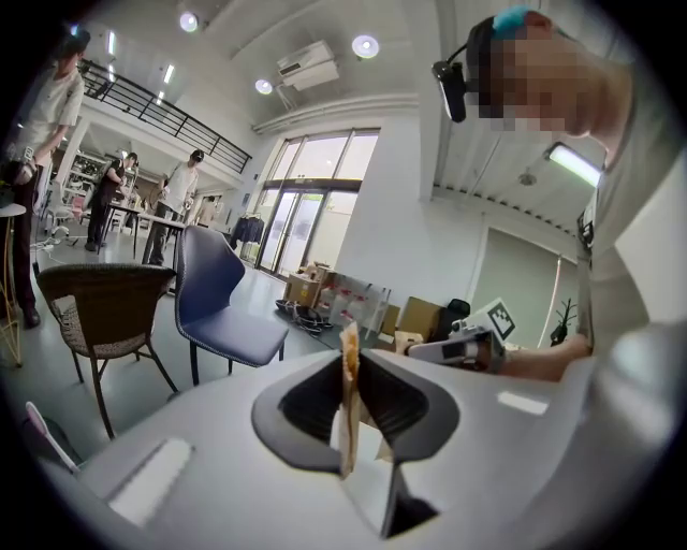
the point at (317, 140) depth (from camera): 154.3 inches
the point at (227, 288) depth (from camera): 29.3 inches
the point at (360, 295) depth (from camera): 92.7 inches
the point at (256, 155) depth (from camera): 174.4 inches
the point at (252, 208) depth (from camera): 171.8 inches
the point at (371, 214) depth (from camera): 111.7 inches
